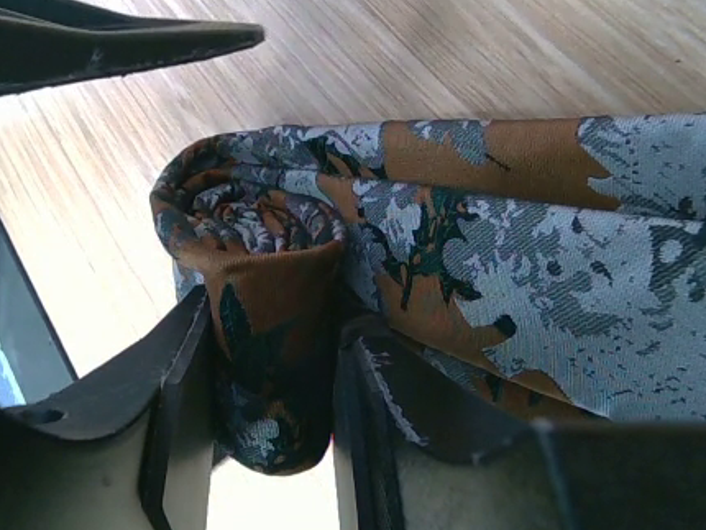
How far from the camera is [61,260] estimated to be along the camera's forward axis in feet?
1.043

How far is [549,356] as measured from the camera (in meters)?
0.107

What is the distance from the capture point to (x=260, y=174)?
0.508 feet

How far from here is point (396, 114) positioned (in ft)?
0.441

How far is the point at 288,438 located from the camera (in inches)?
4.76

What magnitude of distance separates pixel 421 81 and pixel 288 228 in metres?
0.042

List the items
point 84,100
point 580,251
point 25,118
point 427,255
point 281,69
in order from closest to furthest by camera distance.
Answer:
point 580,251 < point 427,255 < point 281,69 < point 84,100 < point 25,118

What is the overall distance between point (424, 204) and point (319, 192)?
30 mm

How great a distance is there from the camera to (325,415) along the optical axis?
12.7 centimetres

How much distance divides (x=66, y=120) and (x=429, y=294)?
0.691 ft

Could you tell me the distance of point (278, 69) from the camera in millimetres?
157

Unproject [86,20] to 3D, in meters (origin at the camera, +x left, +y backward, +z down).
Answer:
(0.056, -0.126, -0.051)

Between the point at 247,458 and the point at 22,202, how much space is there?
11.32 inches

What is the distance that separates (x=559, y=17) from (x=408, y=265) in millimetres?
50

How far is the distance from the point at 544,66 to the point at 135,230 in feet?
0.587

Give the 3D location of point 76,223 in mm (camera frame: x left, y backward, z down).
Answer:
(129, -289, -19)

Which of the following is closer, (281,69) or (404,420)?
(404,420)

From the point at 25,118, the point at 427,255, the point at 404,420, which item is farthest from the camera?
the point at 25,118

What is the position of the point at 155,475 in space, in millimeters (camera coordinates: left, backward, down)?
(19, -63, 21)

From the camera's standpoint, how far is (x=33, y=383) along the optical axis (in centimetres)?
41.2

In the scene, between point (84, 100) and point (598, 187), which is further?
point (84, 100)

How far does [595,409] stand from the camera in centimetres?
10.4
